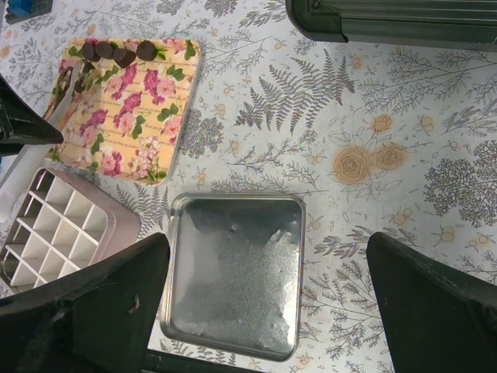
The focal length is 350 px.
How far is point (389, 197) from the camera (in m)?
0.367
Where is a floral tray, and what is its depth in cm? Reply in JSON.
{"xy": [119, 123], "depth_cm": 53.4}
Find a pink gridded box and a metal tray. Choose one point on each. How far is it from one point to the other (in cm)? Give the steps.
Pink gridded box: pixel (74, 226), depth ≈ 47.2 cm
Metal tray: pixel (231, 292), depth ≈ 42.3 cm
Gap across the image ≈ 23.3 cm
Depth gap = 47.2 - 42.3 = 4.9 cm
Total distance = sqrt(gap across the image^2 + depth gap^2) = sqrt(23.3^2 + 4.9^2) = 23.8 cm
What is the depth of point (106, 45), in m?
0.553
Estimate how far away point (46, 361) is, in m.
0.069
